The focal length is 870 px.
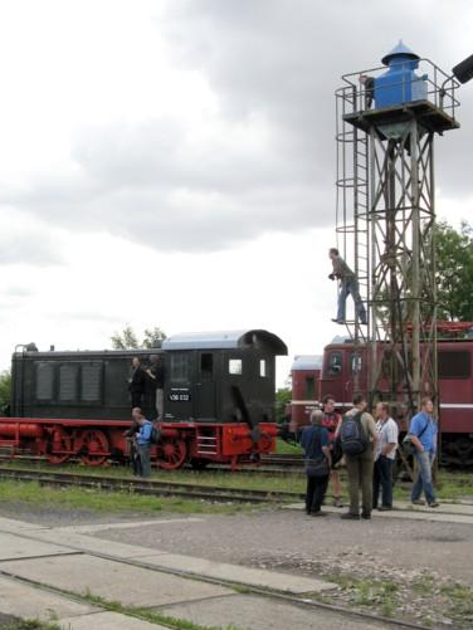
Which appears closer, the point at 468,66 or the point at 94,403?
the point at 468,66

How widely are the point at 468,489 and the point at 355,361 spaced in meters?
3.47

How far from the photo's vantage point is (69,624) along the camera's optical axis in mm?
6431

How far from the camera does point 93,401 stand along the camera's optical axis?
78.9 feet

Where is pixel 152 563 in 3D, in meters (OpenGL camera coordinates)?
(-0.87, -2.60, -9.03)

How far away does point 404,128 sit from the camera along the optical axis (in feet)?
58.7

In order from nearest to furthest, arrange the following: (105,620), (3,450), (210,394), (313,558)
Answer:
(105,620) → (313,558) → (210,394) → (3,450)

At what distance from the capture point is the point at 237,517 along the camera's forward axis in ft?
43.1

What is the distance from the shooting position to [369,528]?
11806mm

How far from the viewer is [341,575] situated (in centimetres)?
867

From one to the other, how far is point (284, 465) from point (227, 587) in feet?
53.3

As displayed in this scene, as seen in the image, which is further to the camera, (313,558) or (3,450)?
(3,450)

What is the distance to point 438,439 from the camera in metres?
18.8

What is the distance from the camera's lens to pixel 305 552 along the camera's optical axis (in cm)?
990

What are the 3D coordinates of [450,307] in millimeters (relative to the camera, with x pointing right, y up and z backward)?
(12366, 433, -50087)

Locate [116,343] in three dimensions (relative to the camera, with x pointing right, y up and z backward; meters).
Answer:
(-9.64, -2.32, -69.58)

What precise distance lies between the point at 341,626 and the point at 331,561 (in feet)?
8.68

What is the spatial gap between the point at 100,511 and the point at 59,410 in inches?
444

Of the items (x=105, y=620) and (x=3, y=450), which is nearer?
(x=105, y=620)

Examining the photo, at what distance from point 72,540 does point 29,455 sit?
18.4 metres

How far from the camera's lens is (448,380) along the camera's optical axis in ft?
75.6

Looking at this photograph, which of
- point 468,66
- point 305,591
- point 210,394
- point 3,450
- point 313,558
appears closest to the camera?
point 305,591

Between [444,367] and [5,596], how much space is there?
17.5 metres
